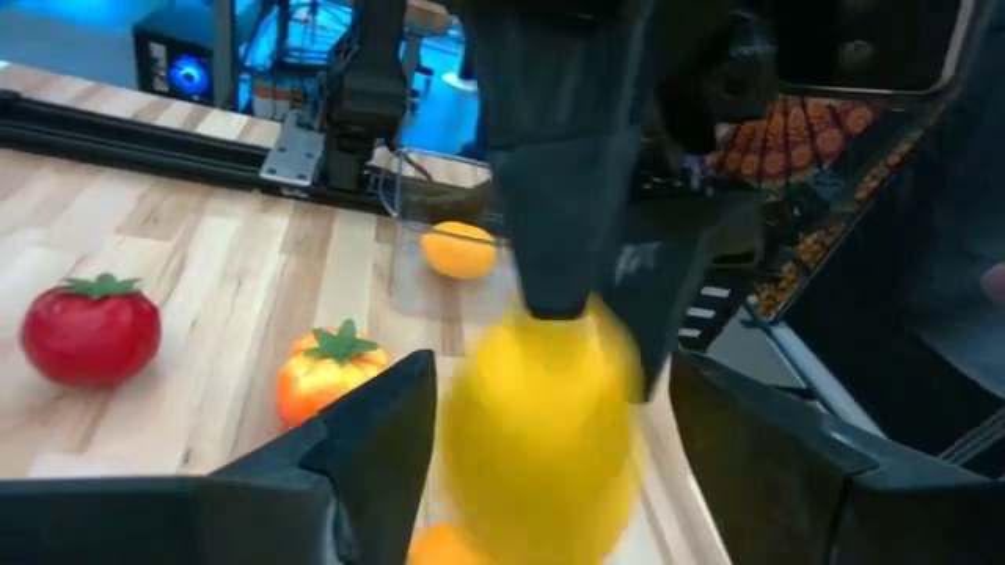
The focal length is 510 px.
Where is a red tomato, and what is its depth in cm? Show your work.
Position in the image: (91, 330)
Endpoints: (91, 280), (91, 386)
Size in the image = 386 - 280 = 106 px
Actual size ≈ 6.6 cm
Depth = focal length × actual size / size in the image = 510 × 6.6 / 106 = 31.8 cm
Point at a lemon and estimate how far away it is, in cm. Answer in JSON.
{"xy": [540, 424], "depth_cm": 10.7}
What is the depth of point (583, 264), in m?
0.096
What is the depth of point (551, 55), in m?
0.106
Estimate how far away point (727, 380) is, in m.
0.088
